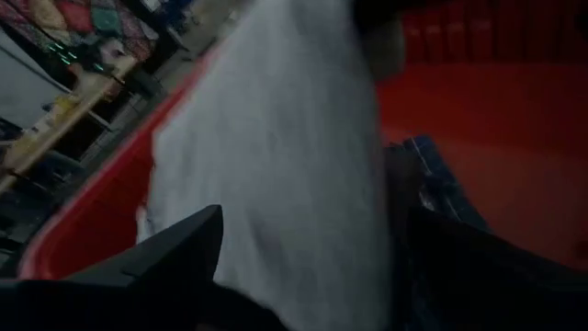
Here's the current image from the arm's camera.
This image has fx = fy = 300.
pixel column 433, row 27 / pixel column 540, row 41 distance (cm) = 12.2
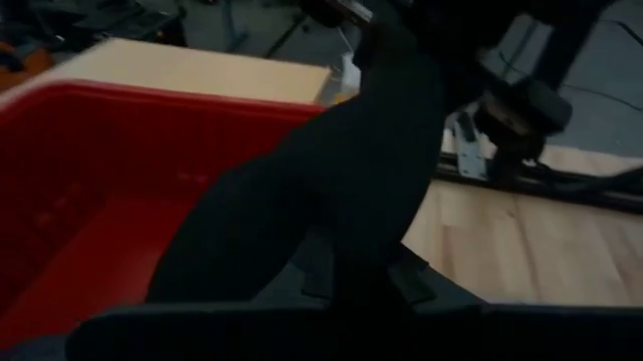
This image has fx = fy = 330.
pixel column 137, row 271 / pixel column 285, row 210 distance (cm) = 43.6
